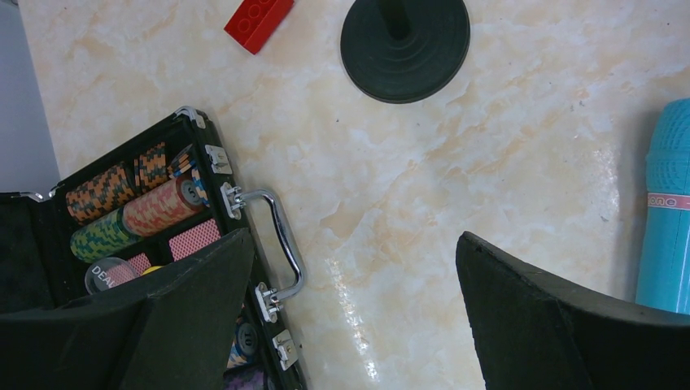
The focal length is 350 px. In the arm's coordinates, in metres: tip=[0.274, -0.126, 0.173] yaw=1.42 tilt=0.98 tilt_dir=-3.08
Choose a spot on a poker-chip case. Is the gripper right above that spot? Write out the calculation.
Poker-chip case: pixel (41, 270)
Going straight down, the gripper lands at: (406, 231)
Offset right in the image ≈ -0.375 m
Offset up in the image ≈ -0.044 m
Image right, in the arm's axes = (cos(yaw), sin(yaw)) = (cos(1.42), sin(1.42)) = (0.150, 0.989)
Image up, in the arm's axes = (-sin(yaw), cos(yaw)) = (-0.989, 0.150)
Move = offset right × image right + offset up × image up = -0.375 × (0.150, 0.989) + (-0.044) × (-0.989, 0.150) = (-0.013, -0.377) m
Goal = tip + move = (0.274, -0.126) + (-0.013, -0.377) = (0.261, -0.503) m
Length of the move = √((-0.013)² + (-0.377)²) = 0.377 m
Lined up (within 0.02 m)? 0.377 ≥ 0.02, so no
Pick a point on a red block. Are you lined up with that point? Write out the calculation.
Red block: pixel (257, 18)
Going straight down, the gripper lands at: (406, 231)
Offset right in the image ≈ -0.131 m
Offset up in the image ≈ 0.198 m
Image right, in the arm's axes = (cos(yaw), sin(yaw)) = (cos(1.42), sin(1.42)) = (0.150, 0.989)
Image up, in the arm's axes = (-sin(yaw), cos(yaw)) = (-0.989, 0.150)
Move = offset right × image right + offset up × image up = -0.131 × (0.150, 0.989) + 0.198 × (-0.989, 0.150) = (-0.215, -0.100) m
Goal = tip + move = (0.274, -0.126) + (-0.215, -0.100) = (0.059, -0.226) m
Length of the move = √((-0.215)² + (-0.100)²) = 0.237 m
Lined up (within 0.02 m)? 0.237 ≥ 0.02, so no
